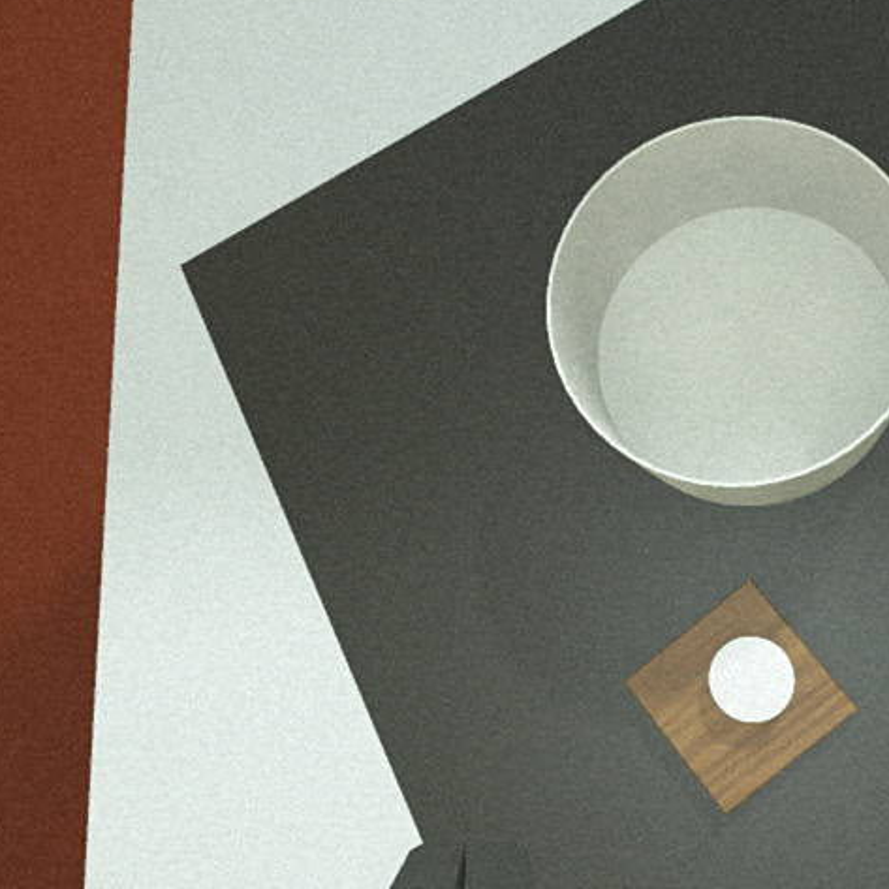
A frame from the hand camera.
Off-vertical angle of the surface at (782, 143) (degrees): 2 degrees
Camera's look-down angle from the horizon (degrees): 70 degrees
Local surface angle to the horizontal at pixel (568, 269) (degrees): 88 degrees
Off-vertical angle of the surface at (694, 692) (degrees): 90 degrees
